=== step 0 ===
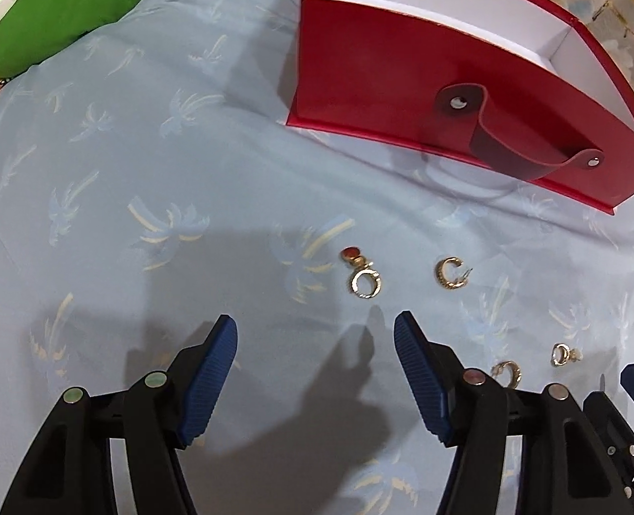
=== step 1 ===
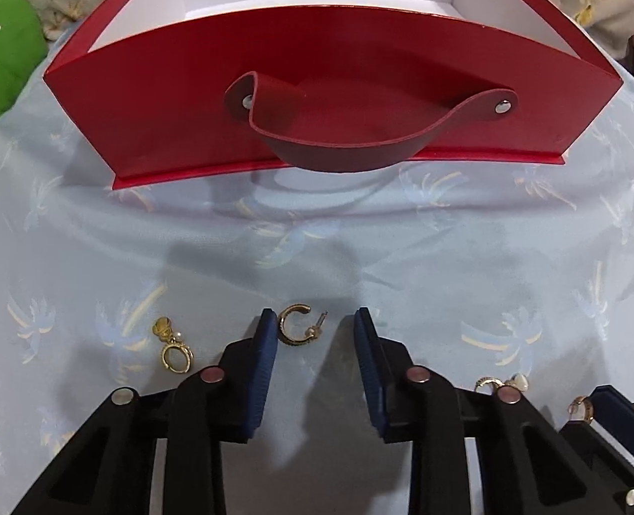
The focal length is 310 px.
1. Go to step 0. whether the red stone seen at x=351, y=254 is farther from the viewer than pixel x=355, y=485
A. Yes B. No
A.
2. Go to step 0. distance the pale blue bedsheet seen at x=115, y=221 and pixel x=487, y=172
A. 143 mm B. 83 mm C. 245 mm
C.
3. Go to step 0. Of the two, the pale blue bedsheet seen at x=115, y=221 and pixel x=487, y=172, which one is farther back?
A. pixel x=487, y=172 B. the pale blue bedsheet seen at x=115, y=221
A.
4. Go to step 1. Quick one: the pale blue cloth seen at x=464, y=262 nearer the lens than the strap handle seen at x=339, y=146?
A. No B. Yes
A.
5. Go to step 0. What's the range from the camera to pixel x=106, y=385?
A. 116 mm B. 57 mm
A.
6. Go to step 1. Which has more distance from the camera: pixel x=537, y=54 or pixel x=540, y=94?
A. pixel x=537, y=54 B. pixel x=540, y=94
B.
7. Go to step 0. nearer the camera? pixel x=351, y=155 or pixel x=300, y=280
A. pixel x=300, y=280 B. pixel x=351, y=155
A.
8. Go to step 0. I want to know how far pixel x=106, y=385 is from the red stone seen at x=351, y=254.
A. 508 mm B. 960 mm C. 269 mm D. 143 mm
D.
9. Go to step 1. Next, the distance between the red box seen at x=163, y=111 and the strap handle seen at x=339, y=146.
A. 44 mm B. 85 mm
B.
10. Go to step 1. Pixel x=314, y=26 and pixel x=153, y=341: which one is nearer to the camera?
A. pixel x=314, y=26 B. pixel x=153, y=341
A.
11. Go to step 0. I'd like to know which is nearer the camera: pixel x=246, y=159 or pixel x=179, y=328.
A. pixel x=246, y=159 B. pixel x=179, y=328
B.
